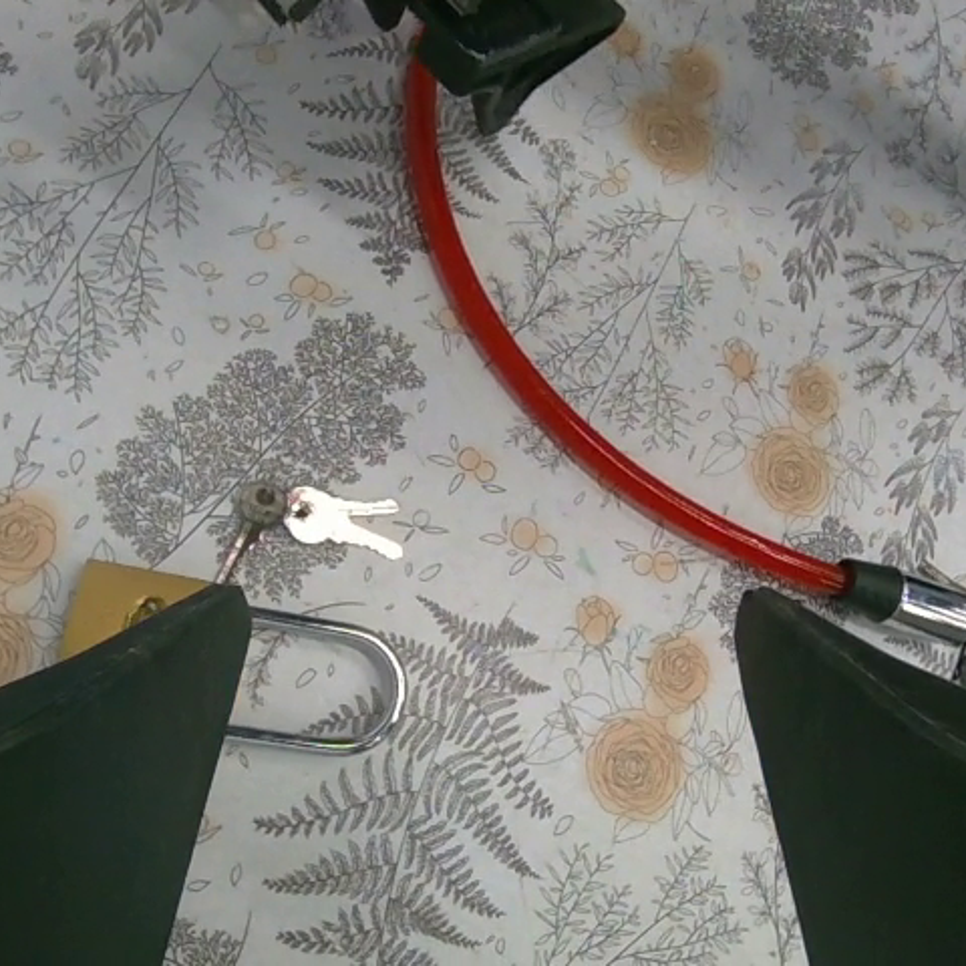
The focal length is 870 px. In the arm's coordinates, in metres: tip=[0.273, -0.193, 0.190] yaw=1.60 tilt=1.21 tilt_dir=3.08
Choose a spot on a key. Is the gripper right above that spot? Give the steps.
Key: at (318, 522)
Where the gripper would land: (371, 696)
Offset right in the picture ≈ -0.023 m
Offset up in the picture ≈ 0.062 m
Picture right, in the arm's axes = (cos(yaw), sin(yaw)) = (cos(1.60), sin(1.60)) = (-0.029, 1.000)
Picture up, in the arm's axes = (-sin(yaw), cos(yaw)) = (-1.000, -0.029)
Move = offset right × picture right + offset up × picture up = -0.023 × (-0.029, 1.000) + 0.062 × (-1.000, -0.029) = (-0.061, -0.025) m
New position = tip + move = (0.273, -0.193) + (-0.061, -0.025) = (0.212, -0.218) m
Length of the move = √((-0.061)² + (-0.025)²) = 0.066 m
Lined up (within 0.02 m)? 0.066 ≥ 0.02, so no
